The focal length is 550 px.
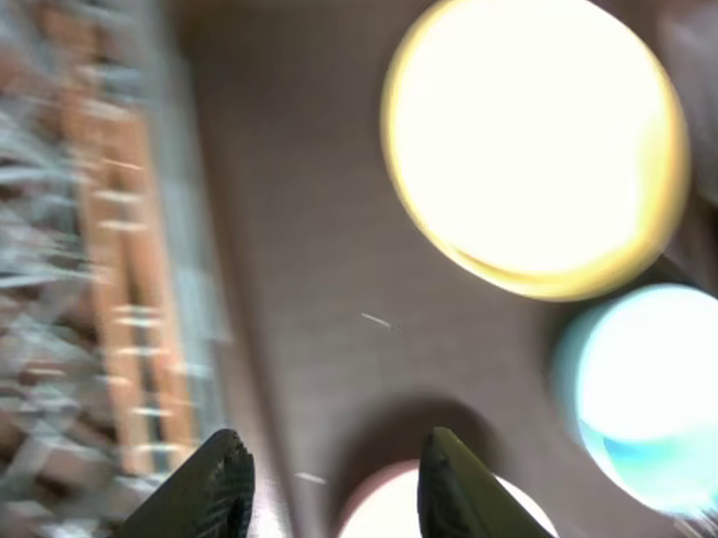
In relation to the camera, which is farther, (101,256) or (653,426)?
(653,426)

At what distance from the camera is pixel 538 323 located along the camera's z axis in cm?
34.6

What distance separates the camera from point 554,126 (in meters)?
0.351

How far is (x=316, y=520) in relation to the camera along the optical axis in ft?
1.015

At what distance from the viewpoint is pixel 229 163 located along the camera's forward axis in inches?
11.95

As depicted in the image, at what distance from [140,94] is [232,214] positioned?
80 mm

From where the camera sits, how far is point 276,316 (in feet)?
1.010

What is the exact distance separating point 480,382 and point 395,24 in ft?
0.729

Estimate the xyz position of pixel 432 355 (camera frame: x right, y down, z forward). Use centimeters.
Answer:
(4.3, 5.1, 32.9)

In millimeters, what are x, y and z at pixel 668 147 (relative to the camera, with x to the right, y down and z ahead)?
(192, -76, 349)

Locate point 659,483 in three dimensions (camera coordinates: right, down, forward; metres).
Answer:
(0.174, 0.124, 0.326)

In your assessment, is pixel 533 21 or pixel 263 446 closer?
pixel 263 446

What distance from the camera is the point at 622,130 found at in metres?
0.356

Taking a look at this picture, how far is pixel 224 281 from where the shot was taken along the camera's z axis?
300 mm

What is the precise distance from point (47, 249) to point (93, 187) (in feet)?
0.130

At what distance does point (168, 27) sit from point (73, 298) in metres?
0.157

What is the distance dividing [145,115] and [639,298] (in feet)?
0.961

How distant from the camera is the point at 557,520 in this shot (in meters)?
0.344

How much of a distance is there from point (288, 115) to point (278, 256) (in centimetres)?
8.2

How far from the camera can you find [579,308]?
35.2 cm
